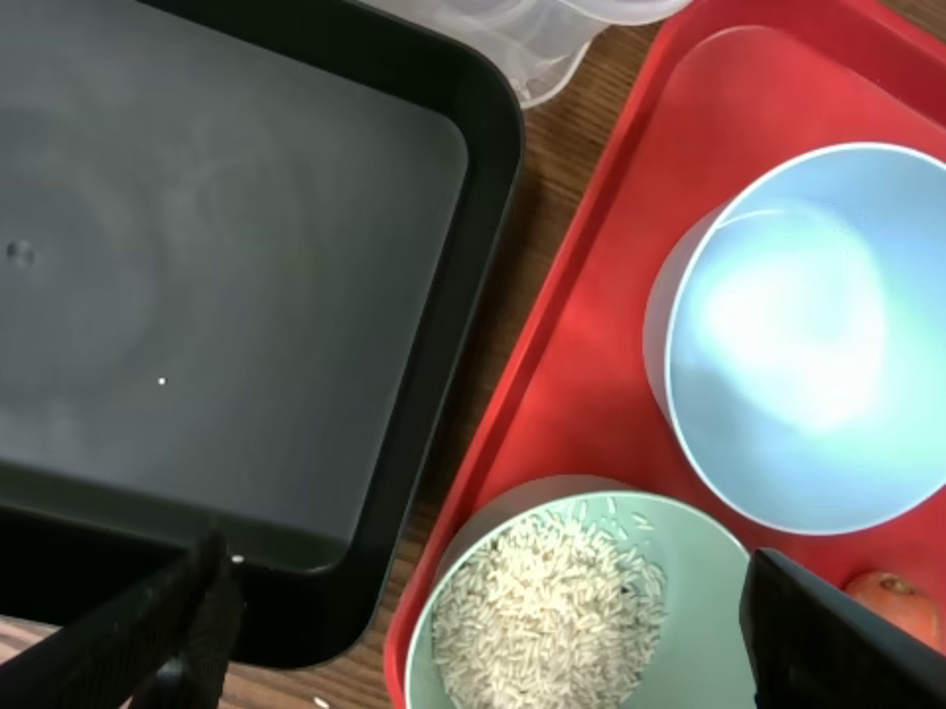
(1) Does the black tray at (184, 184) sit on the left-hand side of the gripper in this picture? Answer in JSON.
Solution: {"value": true}
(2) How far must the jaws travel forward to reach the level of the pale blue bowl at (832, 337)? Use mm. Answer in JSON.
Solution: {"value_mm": 150}
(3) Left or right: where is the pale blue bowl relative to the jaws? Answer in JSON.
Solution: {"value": "right"}
